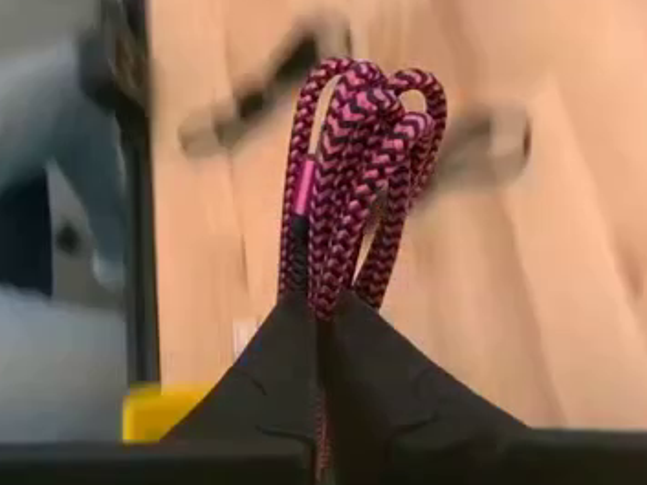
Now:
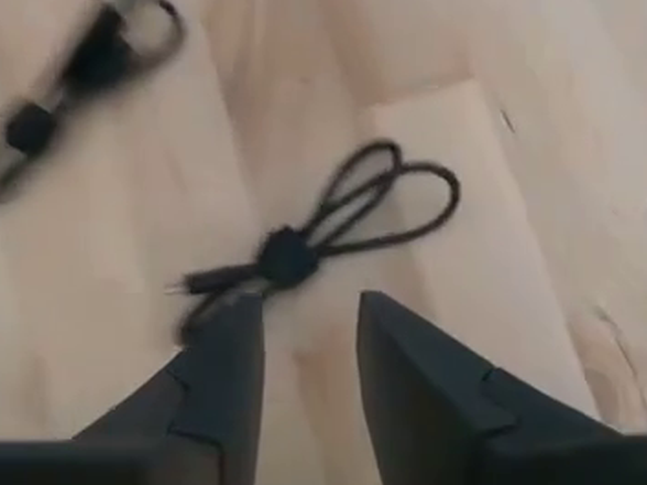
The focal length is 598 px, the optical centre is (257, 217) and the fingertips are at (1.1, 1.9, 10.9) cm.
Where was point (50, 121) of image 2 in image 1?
[261, 98]
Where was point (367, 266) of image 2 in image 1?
[466, 199]
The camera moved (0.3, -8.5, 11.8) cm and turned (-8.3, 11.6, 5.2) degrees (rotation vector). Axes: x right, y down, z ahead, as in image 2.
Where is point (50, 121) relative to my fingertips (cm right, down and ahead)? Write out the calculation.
In image 1: (261, 98)
Lens distortion: small
Corrected for the turn = (261, 98) rotated by (8.3, -11.6, -5.2) degrees = (120, 7)
Shift in y = 7 − 121 = -114 px
Pixels from centre = 7 − 217 = -210 px
Depth = (focal length × move down − pixels from centre × move ahead) ÷ shift = (598 × (-8.5) − (-210) × 11.8) ÷ (-114) = (-5083 − (-2478)) ÷ (-114) = -2605 ÷ (-114) = 22.9 cm
Right of the camera = (x − centre x) × depth ÷ focal length = (50 − 257) × 22.9 ÷ 598 = -7.9 cm
Down from the camera = (y − centre y) × depth ÷ focal length = (121 − 217) × 22.9 ÷ 598 = -3.7 cm
From the fingertips = (right, down, depth) − fingertips = (-7.9, -3.7, 22.9) − (1.1, 1.9, 10.9) = (-9.0, -5.6, 12.0) cm
Is that point where the fingertips would close? no
